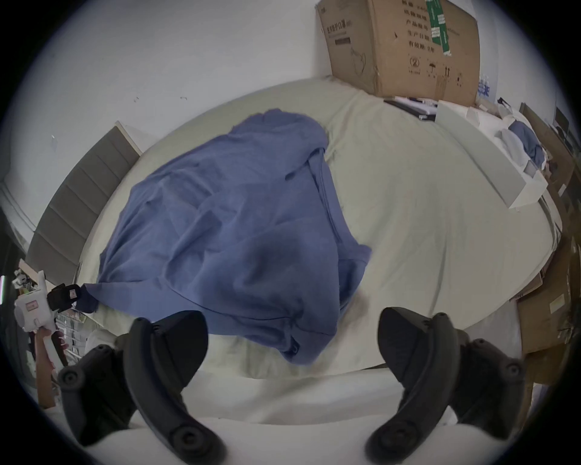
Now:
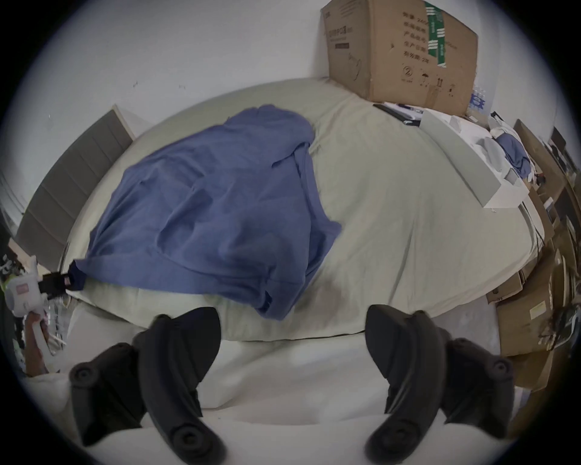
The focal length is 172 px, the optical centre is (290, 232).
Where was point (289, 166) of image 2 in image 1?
[304, 178]
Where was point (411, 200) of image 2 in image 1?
[441, 209]
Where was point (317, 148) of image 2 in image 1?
[332, 154]
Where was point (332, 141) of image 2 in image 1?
[349, 145]
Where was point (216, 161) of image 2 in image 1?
[223, 176]
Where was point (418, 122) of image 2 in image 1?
[433, 116]
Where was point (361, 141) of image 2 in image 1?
[379, 143]
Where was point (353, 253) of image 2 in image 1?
[386, 280]
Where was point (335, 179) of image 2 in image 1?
[358, 190]
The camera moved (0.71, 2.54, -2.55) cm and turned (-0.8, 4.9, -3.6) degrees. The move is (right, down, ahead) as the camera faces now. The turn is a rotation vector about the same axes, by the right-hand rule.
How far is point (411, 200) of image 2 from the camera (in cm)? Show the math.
In image 1: (441, 209)
Lens distortion: too large to triangulate
Depth by eye: about 20.1 cm
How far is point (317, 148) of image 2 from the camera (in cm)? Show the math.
In image 1: (332, 154)
Lens distortion: too large to triangulate
Depth by eye: about 28.3 cm
